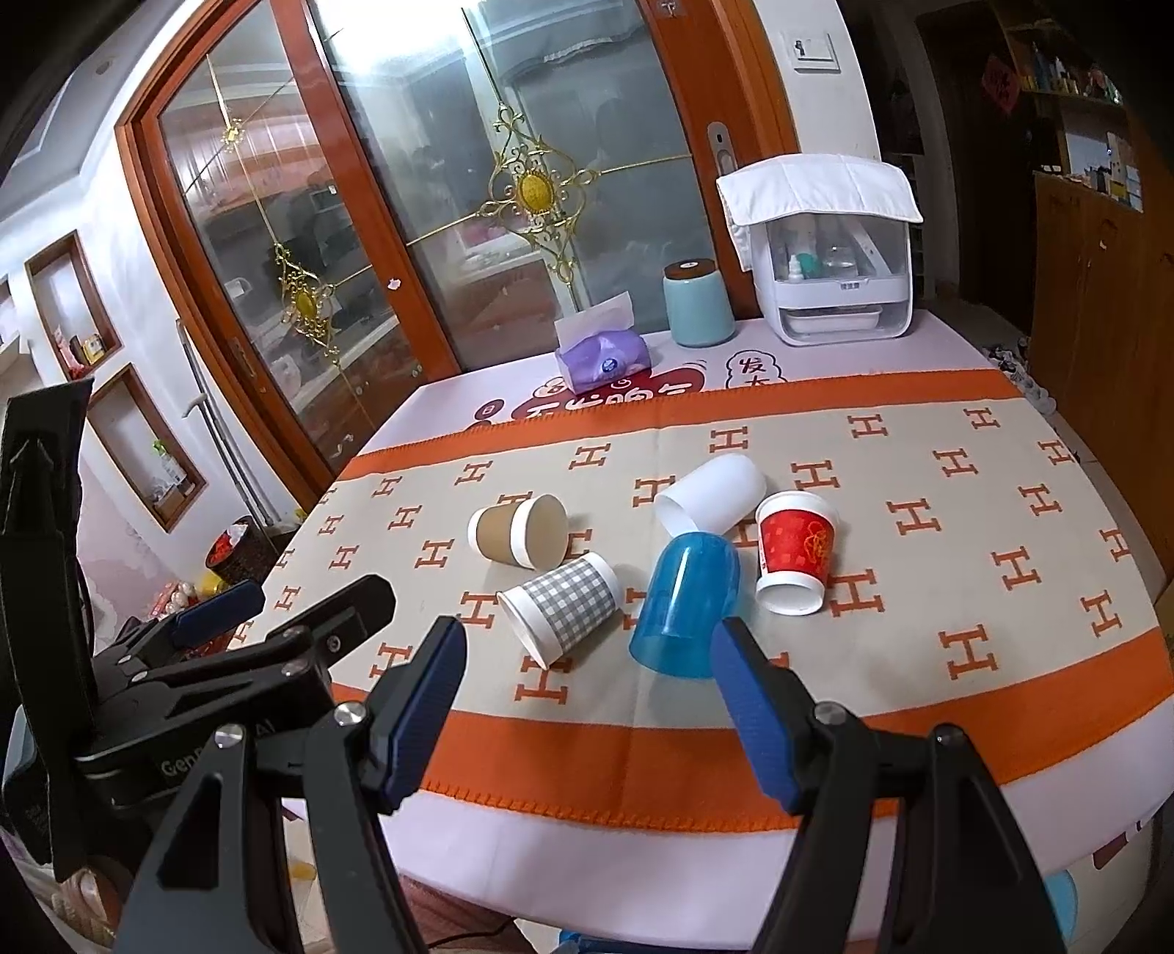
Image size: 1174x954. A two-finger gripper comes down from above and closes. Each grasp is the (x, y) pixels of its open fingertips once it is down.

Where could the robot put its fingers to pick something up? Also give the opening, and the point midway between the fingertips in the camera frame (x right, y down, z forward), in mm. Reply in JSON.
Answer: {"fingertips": [[746, 553], [845, 557]], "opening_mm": 81, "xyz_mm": [162, 39, 323]}

